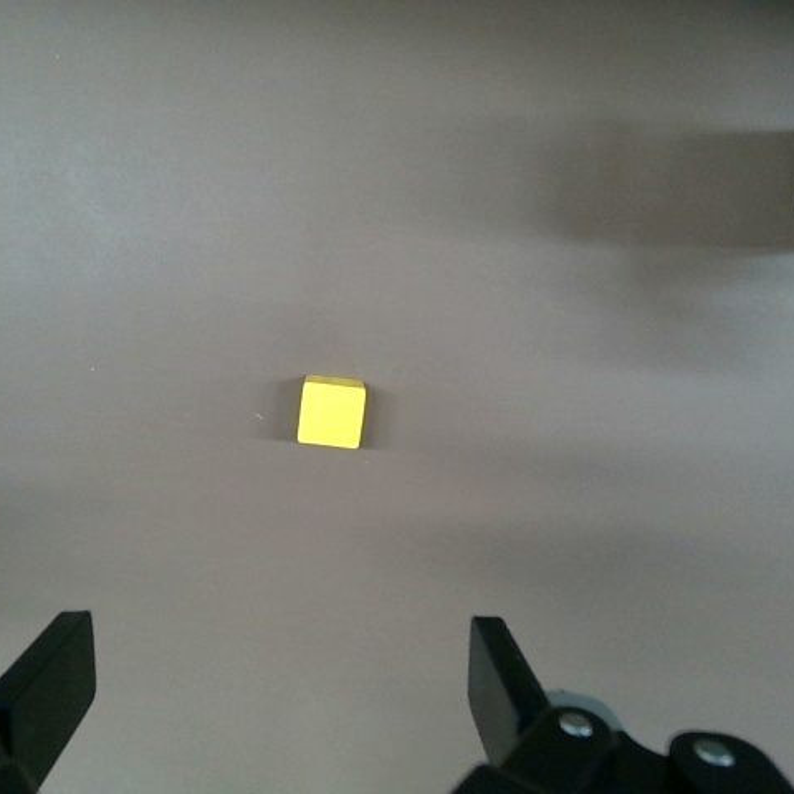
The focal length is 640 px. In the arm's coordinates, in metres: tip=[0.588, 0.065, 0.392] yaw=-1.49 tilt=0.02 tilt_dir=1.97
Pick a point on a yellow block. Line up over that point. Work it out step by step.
Yellow block: at (331, 401)
Spot straight below the gripper: (322, 419)
Gap right in the image ≈ 0.007 m
Gap up in the image ≈ 0.014 m
Image right, in the arm's axes = (cos(yaw), sin(yaw)) = (cos(-1.49), sin(-1.49)) = (0.081, -0.997)
Image up, in the arm's axes = (-sin(yaw), cos(yaw)) = (0.997, 0.081)
Move = gap right × image right + gap up × image up = 0.007 × (0.081, -0.997) + 0.014 × (0.997, 0.081) = (0.015, -0.006) m
Goal = tip + move = (0.588, 0.065) + (0.015, -0.006) = (0.603, 0.059) m
Length of the move = √(0.015² + (-0.006)²) = 0.016 m
Lined up already (within 0.02 m)? 0.016 < 0.02, so yes
